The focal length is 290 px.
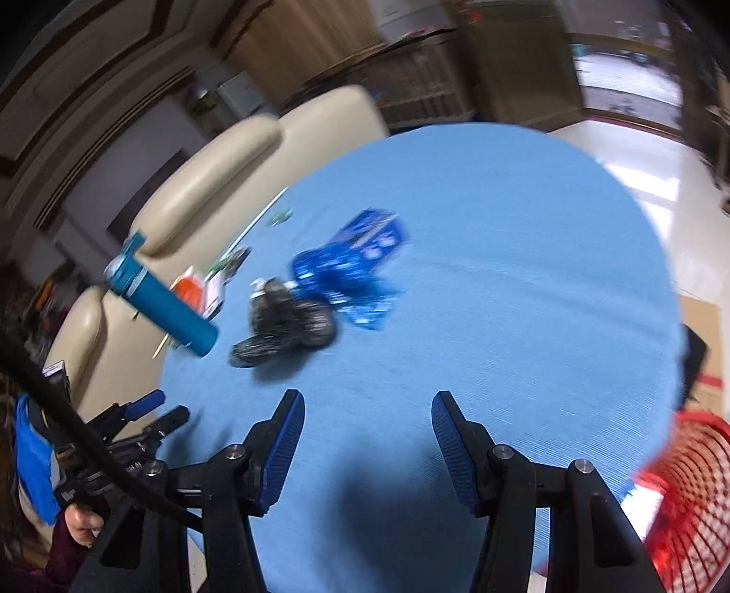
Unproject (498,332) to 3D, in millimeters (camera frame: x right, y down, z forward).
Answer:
(115, 30, 230)

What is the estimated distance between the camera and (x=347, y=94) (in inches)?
33.01

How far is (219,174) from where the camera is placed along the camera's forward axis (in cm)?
65.5

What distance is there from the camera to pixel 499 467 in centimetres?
6.4

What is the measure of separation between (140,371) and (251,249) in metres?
0.524

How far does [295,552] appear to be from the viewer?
0.172 meters

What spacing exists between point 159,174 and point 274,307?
4.390 m

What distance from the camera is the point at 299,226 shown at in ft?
1.814

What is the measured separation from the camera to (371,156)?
0.644m

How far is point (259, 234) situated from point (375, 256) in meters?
0.405

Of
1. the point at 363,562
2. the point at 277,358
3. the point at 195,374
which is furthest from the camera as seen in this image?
the point at 195,374

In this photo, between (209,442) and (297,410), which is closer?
(297,410)

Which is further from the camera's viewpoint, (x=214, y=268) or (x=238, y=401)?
(x=214, y=268)

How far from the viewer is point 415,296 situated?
0.983ft

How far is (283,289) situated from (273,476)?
0.244m

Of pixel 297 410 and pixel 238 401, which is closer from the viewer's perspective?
pixel 297 410

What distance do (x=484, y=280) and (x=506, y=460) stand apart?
0.230 metres

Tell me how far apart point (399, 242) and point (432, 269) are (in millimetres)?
70

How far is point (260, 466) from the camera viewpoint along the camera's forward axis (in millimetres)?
68

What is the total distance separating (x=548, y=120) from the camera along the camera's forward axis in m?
1.469

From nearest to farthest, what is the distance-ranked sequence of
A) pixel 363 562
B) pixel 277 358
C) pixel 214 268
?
pixel 363 562, pixel 277 358, pixel 214 268

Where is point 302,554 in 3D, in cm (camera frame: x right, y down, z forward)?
(-5.3, 21.6, 16.9)

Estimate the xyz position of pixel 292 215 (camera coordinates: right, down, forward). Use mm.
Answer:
(-160, -181, 614)
